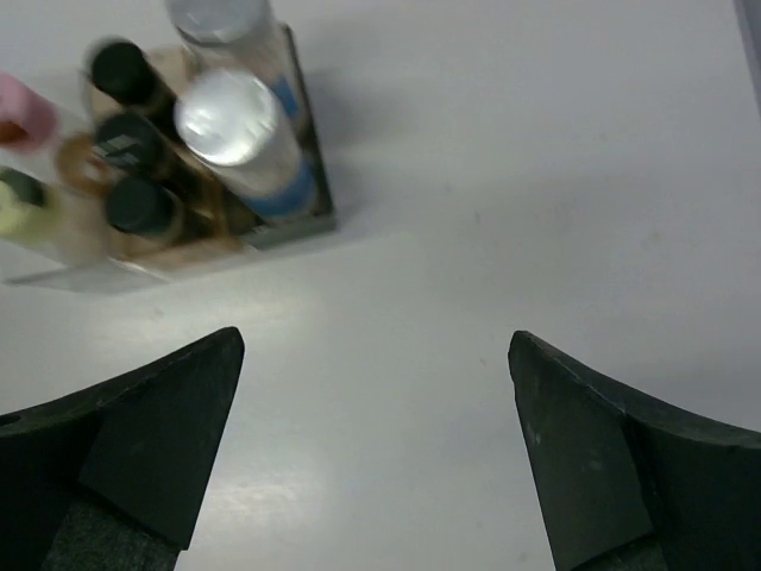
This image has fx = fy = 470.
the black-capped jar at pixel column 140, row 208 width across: 0.04m
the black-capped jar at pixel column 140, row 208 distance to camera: 0.30m
